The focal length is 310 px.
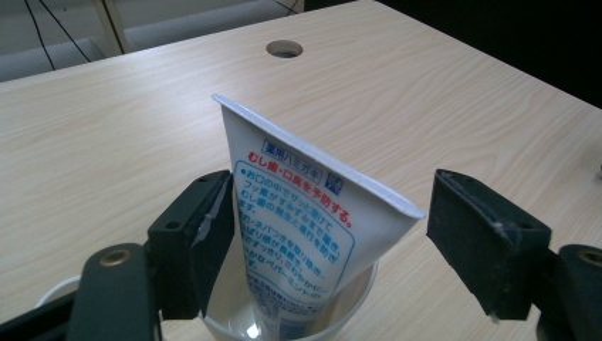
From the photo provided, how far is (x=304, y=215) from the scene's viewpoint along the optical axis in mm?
77

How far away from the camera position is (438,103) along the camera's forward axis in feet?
1.144

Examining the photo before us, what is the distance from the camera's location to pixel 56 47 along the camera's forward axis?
3.726 feet

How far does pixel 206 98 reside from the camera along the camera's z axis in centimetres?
32.3

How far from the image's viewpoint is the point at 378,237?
0.208ft

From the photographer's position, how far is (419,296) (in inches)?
8.03

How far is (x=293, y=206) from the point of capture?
0.079 m

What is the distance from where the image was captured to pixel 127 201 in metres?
0.234

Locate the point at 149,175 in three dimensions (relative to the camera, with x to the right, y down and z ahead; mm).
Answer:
(-124, 4, 252)

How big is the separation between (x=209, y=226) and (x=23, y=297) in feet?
0.630

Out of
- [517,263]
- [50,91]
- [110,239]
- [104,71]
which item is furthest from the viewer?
[104,71]

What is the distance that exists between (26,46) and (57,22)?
141 mm

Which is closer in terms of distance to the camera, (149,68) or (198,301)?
(198,301)

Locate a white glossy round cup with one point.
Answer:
[355, 299]

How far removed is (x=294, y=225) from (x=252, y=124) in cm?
2.9

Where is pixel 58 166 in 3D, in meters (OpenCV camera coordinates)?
(-0.199, -0.003, 0.250)

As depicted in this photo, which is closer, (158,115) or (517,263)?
(517,263)

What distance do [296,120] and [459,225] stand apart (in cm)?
24.2
